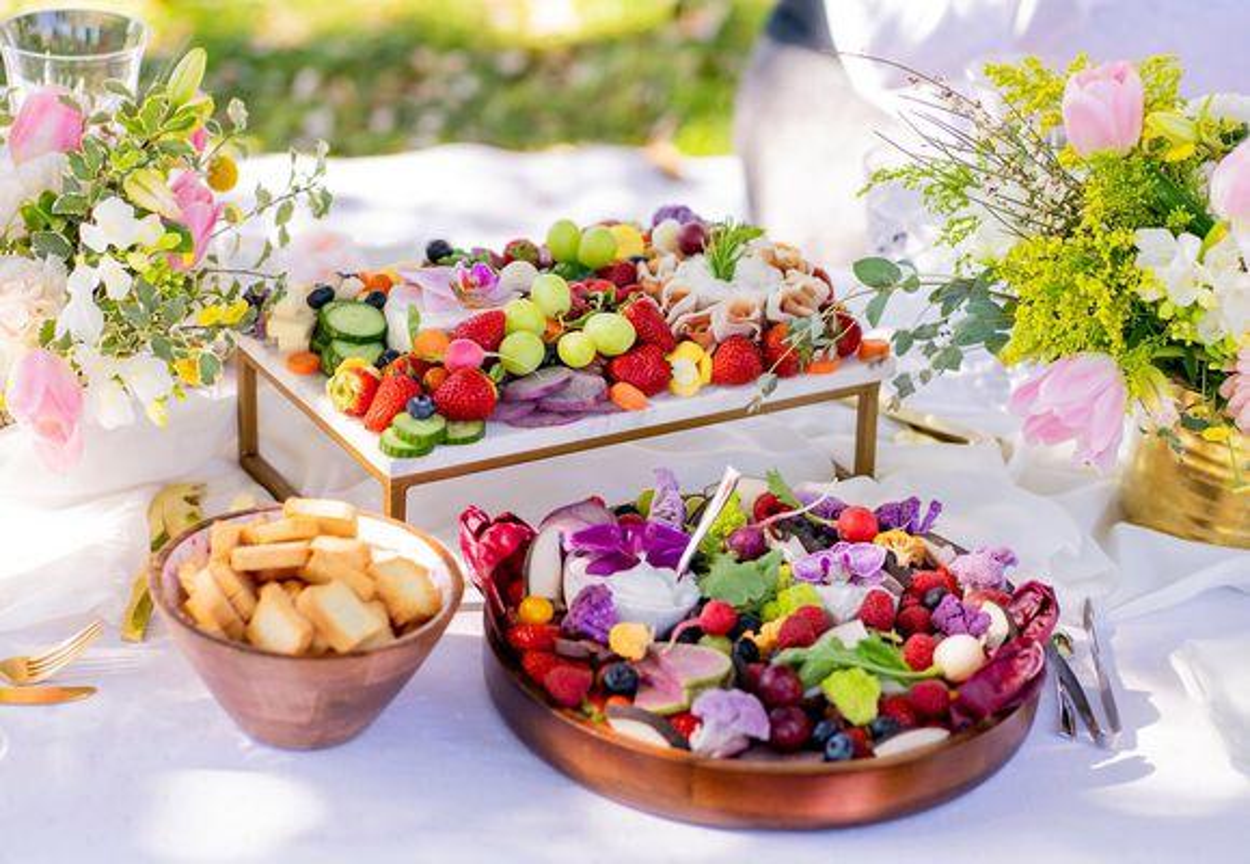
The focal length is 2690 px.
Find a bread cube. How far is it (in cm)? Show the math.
Location: (342, 616)
Endpoints: (309, 586), (370, 638)
Size in pixels = √((370 − 309)² + (638 − 586)²) = 80 px
True size ≈ 4.1 cm
Distance = focal length × true size / size in pixels = 2690 × 4.1 / 80 = 137.9 cm
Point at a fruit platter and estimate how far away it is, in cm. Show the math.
Location: (558, 344)
Endpoints: (240, 383), (881, 344)
Size in pixels = √((881 − 240)² + (383 − 344)²) = 642 px
True size ≈ 40.8 cm
Distance = focal length × true size / size in pixels = 2690 × 40.8 / 642 = 171.0 cm
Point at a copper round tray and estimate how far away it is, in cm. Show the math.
Location: (745, 778)
Endpoints: (512, 731), (996, 770)
Size in pixels = √((996 − 512)² + (770 − 731)²) = 486 px
True size ≈ 25.2 cm
Distance = focal length × true size / size in pixels = 2690 × 25.2 / 486 = 139.5 cm
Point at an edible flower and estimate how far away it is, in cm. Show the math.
Location: (629, 545)
Endpoints: (566, 547), (689, 541)
Size in pixels = √((689 − 566)² + (547 − 541)²) = 123 px
True size ≈ 7.0 cm
Distance = focal length × true size / size in pixels = 2690 × 7.0 / 123 = 153.1 cm
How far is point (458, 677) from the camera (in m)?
1.54
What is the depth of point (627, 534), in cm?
153.3
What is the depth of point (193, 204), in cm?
154.4
